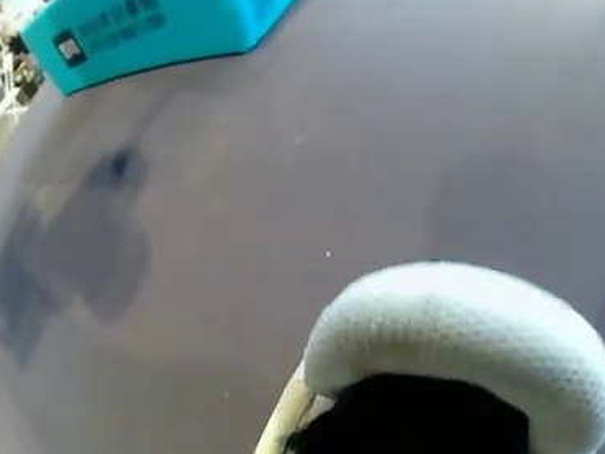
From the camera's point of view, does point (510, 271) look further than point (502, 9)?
No

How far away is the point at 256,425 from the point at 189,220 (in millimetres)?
122

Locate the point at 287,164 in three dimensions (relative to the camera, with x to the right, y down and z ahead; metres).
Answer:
(-0.010, -0.036, 0.202)

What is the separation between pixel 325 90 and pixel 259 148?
6.0cm

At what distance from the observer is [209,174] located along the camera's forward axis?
21.8 cm

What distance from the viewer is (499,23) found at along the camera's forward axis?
0.750ft

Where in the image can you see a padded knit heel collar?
(461, 338)

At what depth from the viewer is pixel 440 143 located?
0.594 ft

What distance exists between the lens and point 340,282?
160 millimetres

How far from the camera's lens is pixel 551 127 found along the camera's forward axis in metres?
0.167

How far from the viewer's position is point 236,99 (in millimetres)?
248

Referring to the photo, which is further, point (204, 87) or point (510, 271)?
point (204, 87)

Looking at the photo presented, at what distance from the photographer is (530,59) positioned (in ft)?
0.654

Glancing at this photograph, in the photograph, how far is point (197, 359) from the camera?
0.164m

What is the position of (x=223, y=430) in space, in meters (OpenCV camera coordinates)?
(-0.045, 0.094, 0.144)

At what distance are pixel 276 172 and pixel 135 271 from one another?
0.357 feet

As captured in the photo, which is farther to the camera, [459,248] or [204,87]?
[204,87]

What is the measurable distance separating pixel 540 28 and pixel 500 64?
3.44 inches
